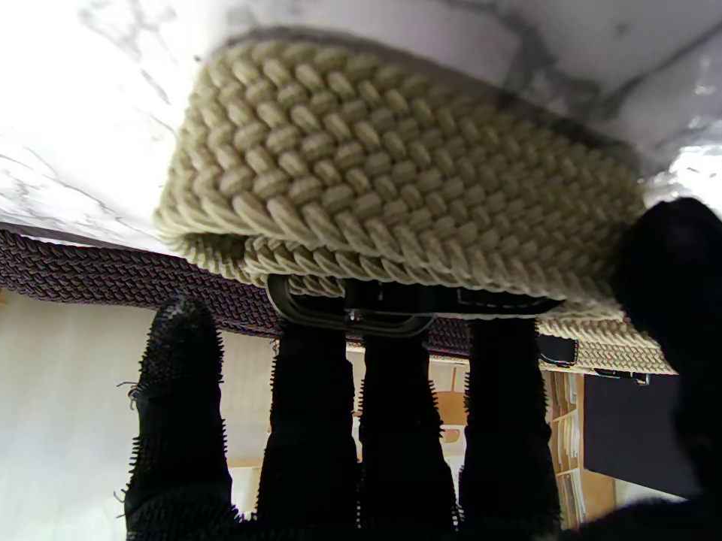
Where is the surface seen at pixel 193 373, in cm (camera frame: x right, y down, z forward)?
(-3.9, 2.4, 9.8)

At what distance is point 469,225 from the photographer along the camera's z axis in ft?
0.211

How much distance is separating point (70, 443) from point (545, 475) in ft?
1.685

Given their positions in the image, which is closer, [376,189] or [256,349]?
[376,189]

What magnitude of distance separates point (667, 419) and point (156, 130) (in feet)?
1.692

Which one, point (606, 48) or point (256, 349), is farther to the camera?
point (256, 349)

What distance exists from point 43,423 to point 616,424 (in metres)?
0.625

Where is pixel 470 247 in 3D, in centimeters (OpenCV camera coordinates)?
(1.7, -0.4, 6.4)

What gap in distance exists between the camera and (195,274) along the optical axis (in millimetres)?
230

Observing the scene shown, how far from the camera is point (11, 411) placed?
0.442 metres

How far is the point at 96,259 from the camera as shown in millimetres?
220

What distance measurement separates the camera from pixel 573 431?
864 millimetres

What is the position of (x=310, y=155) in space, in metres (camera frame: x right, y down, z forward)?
(-0.007, -0.017, 0.061)

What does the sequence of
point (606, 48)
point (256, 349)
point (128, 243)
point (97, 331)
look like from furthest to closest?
point (256, 349)
point (97, 331)
point (128, 243)
point (606, 48)

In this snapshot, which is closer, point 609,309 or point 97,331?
point 609,309

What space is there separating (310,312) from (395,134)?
47 millimetres

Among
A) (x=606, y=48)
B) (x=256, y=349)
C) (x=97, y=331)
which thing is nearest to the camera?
(x=606, y=48)

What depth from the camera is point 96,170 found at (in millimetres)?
131

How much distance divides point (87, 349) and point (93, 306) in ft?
0.163

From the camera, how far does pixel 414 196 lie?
0.203 feet

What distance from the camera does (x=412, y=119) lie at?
0.062 metres

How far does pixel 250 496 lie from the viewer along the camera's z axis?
51.0 cm
